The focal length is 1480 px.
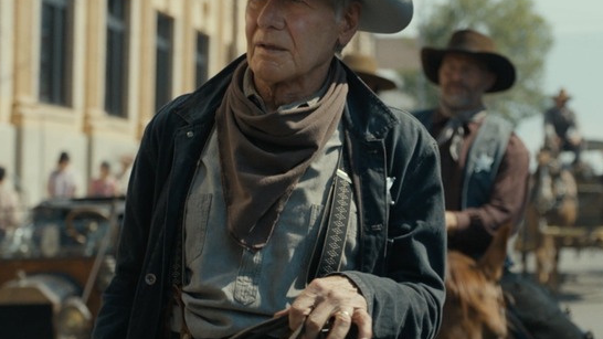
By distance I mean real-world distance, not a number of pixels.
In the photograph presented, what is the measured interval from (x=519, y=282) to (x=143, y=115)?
2767 centimetres

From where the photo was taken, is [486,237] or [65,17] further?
[65,17]

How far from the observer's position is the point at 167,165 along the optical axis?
3.51 meters

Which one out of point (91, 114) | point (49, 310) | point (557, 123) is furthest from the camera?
point (91, 114)

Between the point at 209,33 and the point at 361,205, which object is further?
the point at 209,33

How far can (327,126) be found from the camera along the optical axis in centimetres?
335

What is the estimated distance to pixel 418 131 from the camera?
3495mm

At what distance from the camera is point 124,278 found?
11.6ft

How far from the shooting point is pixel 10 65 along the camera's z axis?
2444 cm

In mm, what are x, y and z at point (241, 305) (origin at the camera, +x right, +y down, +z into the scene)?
(-132, 297, 3235)

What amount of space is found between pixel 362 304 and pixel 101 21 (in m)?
26.6

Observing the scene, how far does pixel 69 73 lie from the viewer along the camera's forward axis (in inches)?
1104

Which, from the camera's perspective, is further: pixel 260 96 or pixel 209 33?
pixel 209 33

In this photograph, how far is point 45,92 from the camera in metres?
27.2

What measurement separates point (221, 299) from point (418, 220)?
0.49 meters

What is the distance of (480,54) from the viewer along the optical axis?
7356mm

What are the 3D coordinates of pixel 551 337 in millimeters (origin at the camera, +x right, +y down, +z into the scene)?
(1077, 723, 6389)

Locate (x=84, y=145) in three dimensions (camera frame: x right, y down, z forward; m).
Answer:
(-4.18, -0.47, 28.36)

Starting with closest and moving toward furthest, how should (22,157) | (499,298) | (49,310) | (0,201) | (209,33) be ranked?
(499,298) → (49,310) → (0,201) → (22,157) → (209,33)

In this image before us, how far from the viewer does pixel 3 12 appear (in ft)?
78.6

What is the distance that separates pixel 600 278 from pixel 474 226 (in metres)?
19.7

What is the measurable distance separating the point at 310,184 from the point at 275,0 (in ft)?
1.45

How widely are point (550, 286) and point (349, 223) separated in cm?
1727
